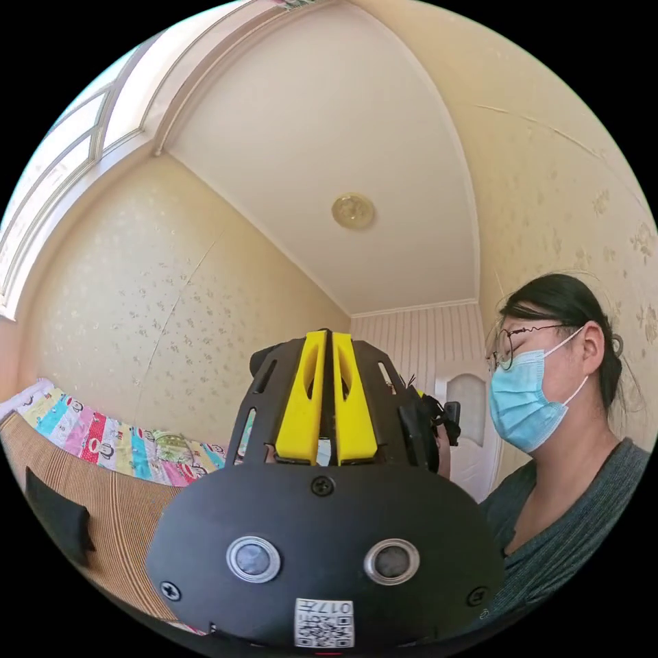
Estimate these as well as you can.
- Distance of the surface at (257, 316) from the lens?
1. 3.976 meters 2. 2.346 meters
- 2
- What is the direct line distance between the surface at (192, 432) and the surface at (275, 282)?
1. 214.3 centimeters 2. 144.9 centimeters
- 1
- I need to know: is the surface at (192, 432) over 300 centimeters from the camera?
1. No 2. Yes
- 1
